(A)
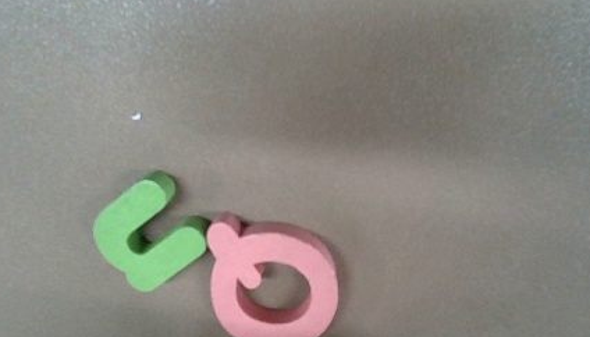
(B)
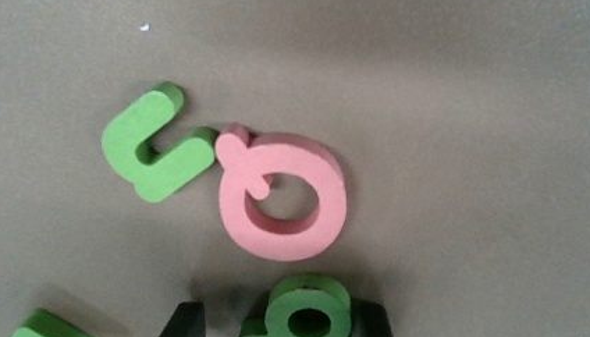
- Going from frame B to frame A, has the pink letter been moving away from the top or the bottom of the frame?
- The top.
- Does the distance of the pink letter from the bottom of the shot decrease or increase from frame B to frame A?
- Decrease.
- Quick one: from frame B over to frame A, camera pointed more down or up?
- Up.
